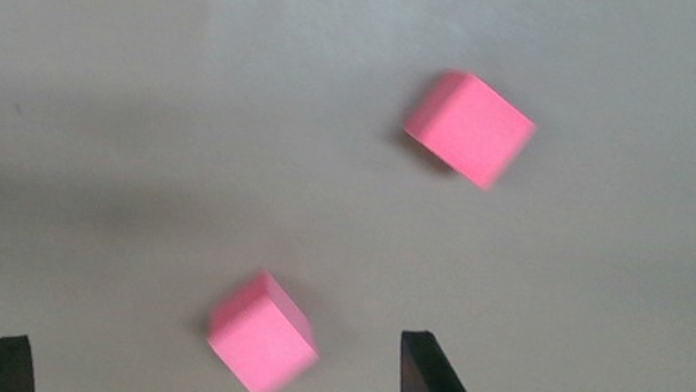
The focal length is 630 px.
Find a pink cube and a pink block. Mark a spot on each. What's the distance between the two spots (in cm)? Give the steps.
Pink cube: pixel (260, 333), depth ≈ 46.9 cm
Pink block: pixel (464, 121), depth ≈ 45.1 cm
Gap in the image plane ≈ 21.7 cm
Depth gap = 46.9 − 45.1 = 1.8 cm
Total distance = √(gap in the image plane² + depth gap²) = √(21.7² + 1.8²) = 21.8 cm
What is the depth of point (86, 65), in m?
0.50
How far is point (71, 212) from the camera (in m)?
0.52
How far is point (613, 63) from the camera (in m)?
0.51
